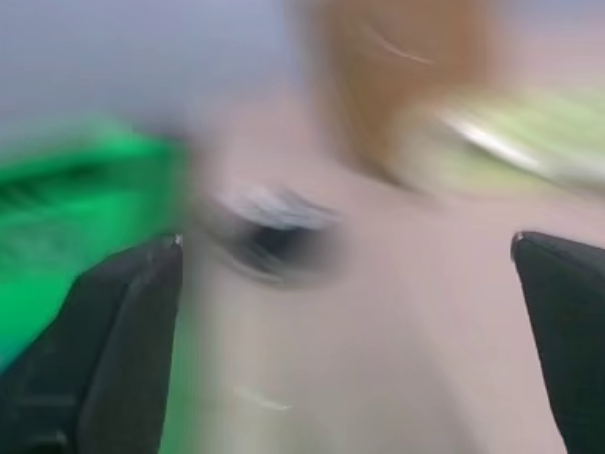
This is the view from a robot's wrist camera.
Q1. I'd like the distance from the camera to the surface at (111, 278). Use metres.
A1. 0.078

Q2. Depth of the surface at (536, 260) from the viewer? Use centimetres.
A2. 9.9

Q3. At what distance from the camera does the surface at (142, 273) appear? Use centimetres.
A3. 8.0

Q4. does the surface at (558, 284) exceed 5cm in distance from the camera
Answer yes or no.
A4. Yes.

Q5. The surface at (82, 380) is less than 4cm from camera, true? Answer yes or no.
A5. No.

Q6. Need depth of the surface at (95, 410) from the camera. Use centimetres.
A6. 6.3

